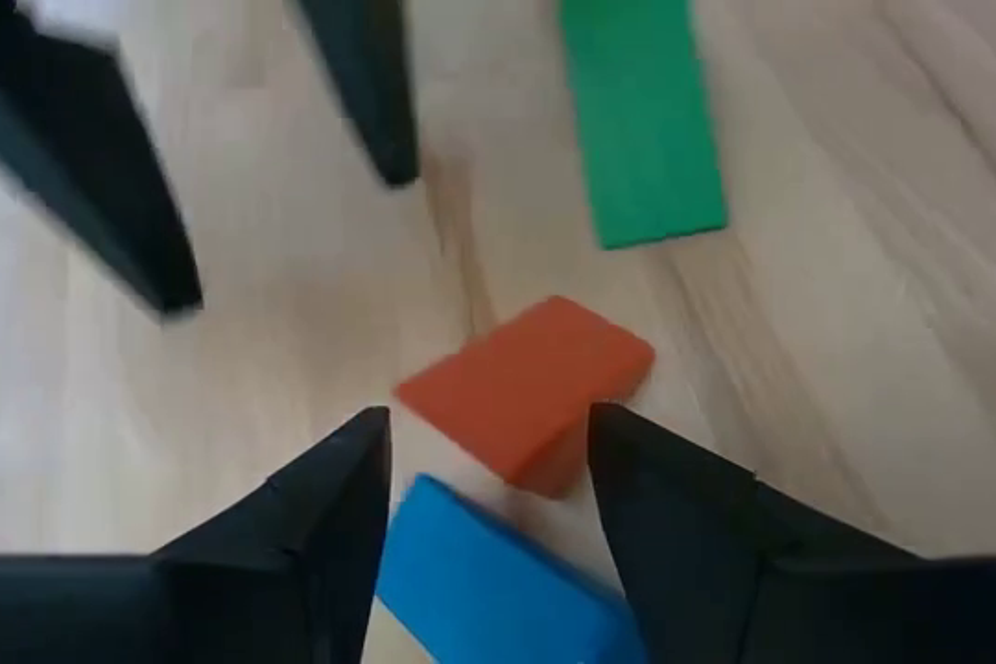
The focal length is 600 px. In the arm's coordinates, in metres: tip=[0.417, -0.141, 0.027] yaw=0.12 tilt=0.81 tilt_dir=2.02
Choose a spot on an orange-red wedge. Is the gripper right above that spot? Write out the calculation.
Orange-red wedge: pixel (532, 391)
Going straight down, the gripper lands at: (496, 449)
Error right in the image ≈ 0.006 m
Error up in the image ≈ 0.013 m
Image right, in the arm's axes = (cos(yaw), sin(yaw)) = (cos(0.12), sin(0.12)) = (0.993, 0.120)
Image up, in the arm's axes = (-sin(yaw), cos(yaw)) = (-0.120, 0.993)
Move = error right * image right + error up * image up = 0.006 * (0.993, 0.120) + 0.013 * (-0.120, 0.993) = (0.004, 0.014) m
Target = tip + move = (0.417, -0.141) + (0.004, 0.014) = (0.421, -0.127) m
Length of the move = sqrt(0.004^2 + 0.014^2) = 0.015 m
Lined up (within 0.02 m)? 0.015 < 0.02, so yes
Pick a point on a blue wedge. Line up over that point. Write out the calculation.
Blue wedge: pixel (484, 581)
Going straight down, the gripper lands at: (496, 449)
Error right in the image ≈ -0.006 m
Error up in the image ≈ -0.023 m
Image right, in the arm's axes = (cos(yaw), sin(yaw)) = (cos(0.12), sin(0.12)) = (0.993, 0.120)
Image up, in the arm's axes = (-sin(yaw), cos(yaw)) = (-0.120, 0.993)
Move = error right * image right + error up * image up = -0.006 * (0.993, 0.120) + (-0.023) * (-0.120, 0.993) = (-0.003, -0.024) m
Target = tip + move = (0.417, -0.141) + (-0.003, -0.024) = (0.414, -0.165) m
Length of the move = sqrt((-0.003)^2 + (-0.024)^2) = 0.024 m
Lined up already (within 0.02 m)? 0.024 >= 0.02, so no
